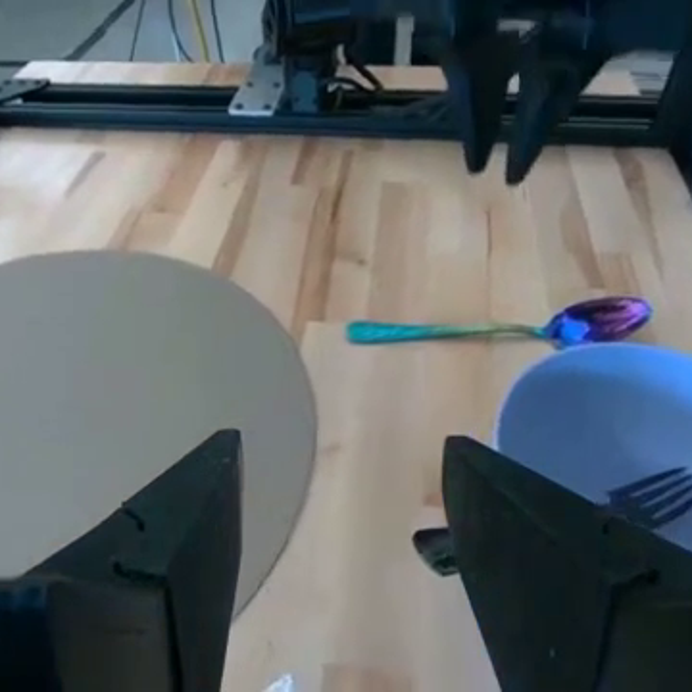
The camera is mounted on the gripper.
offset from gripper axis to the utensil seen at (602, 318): Right by 20 cm, then down by 7 cm.
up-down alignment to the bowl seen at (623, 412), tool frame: Down by 10 cm.
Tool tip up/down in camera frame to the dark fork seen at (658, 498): Down.
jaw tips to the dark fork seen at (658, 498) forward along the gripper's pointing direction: 18 cm.
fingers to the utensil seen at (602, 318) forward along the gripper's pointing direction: 30 cm.
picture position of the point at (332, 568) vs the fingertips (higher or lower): Lower.
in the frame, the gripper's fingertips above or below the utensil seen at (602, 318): Below.
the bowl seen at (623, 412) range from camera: 35 cm.
